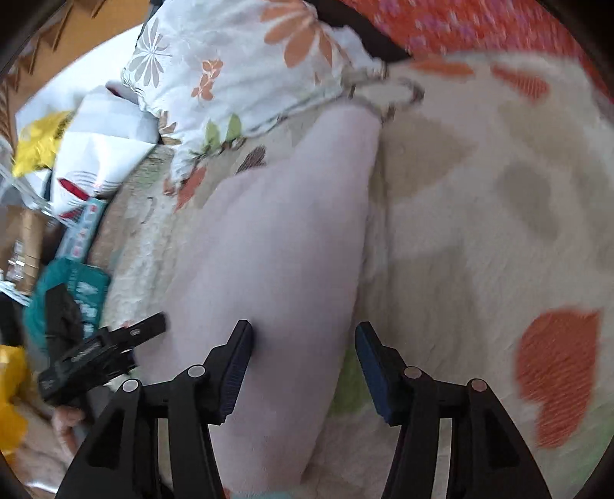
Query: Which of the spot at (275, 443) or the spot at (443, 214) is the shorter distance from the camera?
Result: The spot at (275, 443), it seems.
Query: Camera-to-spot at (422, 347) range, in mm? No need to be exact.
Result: Roughly 111 mm from the viewpoint.
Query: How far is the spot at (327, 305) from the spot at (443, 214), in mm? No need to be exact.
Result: Estimated: 96 mm.
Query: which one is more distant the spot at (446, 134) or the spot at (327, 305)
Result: the spot at (446, 134)
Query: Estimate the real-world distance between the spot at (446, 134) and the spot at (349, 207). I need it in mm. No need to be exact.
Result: My estimate is 121 mm.
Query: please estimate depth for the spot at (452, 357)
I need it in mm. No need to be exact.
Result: Roughly 100 mm from the viewpoint.
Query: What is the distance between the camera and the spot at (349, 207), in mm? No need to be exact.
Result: Estimated at 143 mm.
